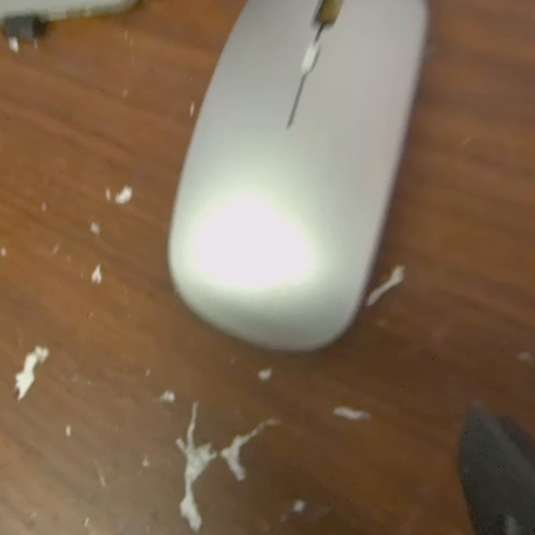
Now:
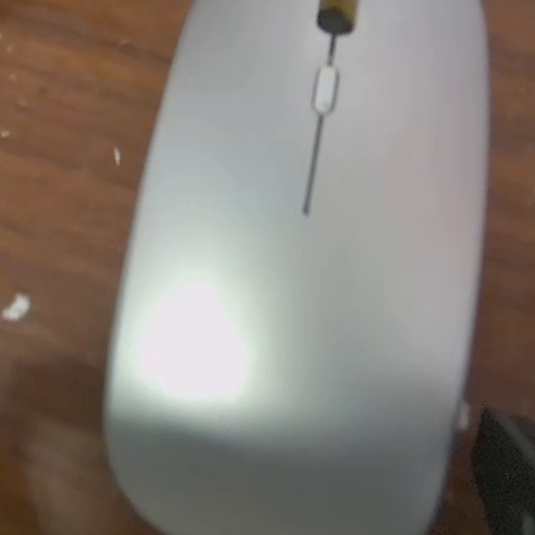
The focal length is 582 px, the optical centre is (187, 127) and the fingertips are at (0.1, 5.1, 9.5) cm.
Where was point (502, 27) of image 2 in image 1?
[455, 32]
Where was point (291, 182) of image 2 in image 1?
[283, 113]
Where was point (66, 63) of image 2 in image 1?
[165, 52]
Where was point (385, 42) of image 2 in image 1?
[352, 33]
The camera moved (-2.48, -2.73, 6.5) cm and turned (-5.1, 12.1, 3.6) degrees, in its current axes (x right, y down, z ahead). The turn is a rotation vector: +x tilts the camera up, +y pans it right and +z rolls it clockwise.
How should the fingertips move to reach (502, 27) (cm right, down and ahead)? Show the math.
Match in image 1: (455, 32)
Lens distortion: small
Without the rotation = (455, 32) rotated by (5.1, -12.1, -3.6) degrees = (313, -26)
Shift in x = 313 − 502 = -189 px
Pixels from centre = 313 − 187 = 126 px
Depth = (focal length × move right − pixels from centre × move ahead) ÷ shift = (582 × (-2.48) − 126 × 6.5) ÷ (-189) = (-1443.36 − 819) ÷ (-189) = -2262.36 ÷ (-189) = 12.0 cm
Right of the camera ≈ 6.5 cm
Down from the camera ≈ -1.9 cm
From the fingertips = (right, down, depth) − fingertips = (6.5, -1.9, 12.0) − (0.1, 5.1, 9.5) = (6.4, -7.0, 2.5) cm
Is that point where the fingertips would close? no
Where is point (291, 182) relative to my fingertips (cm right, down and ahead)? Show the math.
Match in image 1: (283, 113)
Lens distortion: small
Without the rotation = (283, 113) rotated by (5.1, -12.1, -3.6) degrees = (157, 59)
Shift in x = 157 − 291 = -134 px
Pixels from centre = 157 − 187 = -30 px
Depth = (focal length × move right − pixels from centre × move ahead) ÷ shift = (582 × (-2.48) − (-30) × 6.5) ÷ (-134) = (-1443.36 − (-195)) ÷ (-134) = -1248.36 ÷ (-134) = 9.3 cm
Right of the camera = (x − centre x) × depth ÷ focal length = (291 − 187) × 9.3 ÷ 582 = 1.7 cm
Down from the camera = (y − centre y) × depth ÷ focal length = (182 − 127) × 9.3 ÷ 582 = 0.9 cm
From the fingertips = (right, down, depth) − fingertips = (1.7, 0.9, 9.3) − (0.1, 5.1, 9.5) = (1.6, -4.2, -0.2) cm
Is that point where the fingertips would close? no
